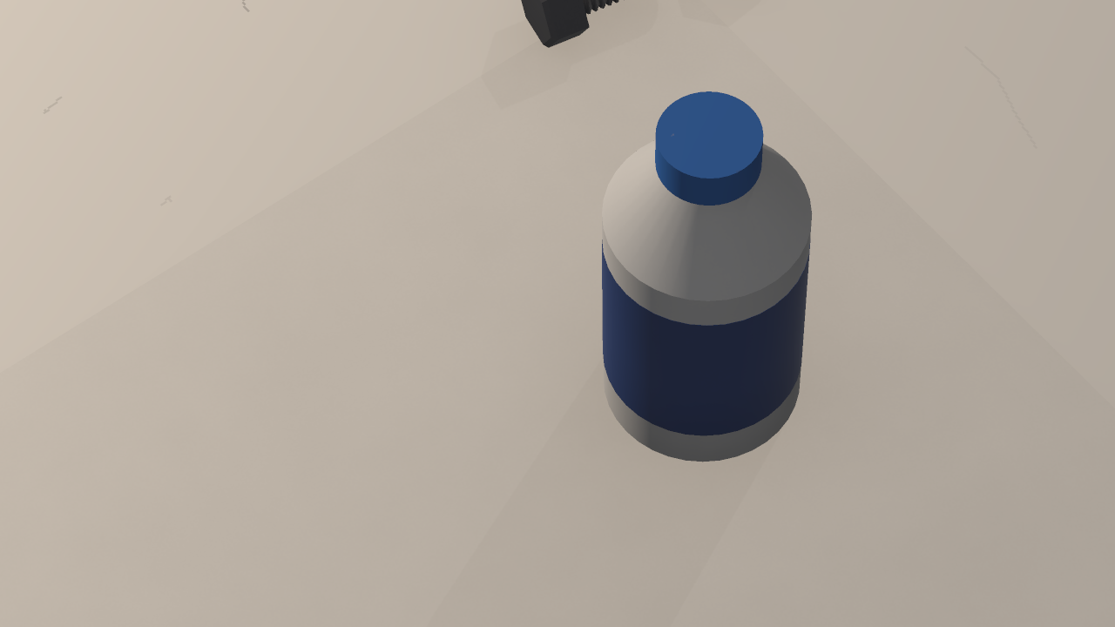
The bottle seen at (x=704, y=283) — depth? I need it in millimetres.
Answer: about 1067 mm
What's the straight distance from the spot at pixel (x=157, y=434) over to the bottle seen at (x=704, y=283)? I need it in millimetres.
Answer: about 188 mm
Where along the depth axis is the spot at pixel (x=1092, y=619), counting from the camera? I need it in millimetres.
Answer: about 1110 mm
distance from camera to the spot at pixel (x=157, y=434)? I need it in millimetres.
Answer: about 1150 mm
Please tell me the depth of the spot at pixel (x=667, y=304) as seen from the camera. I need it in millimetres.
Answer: about 1075 mm
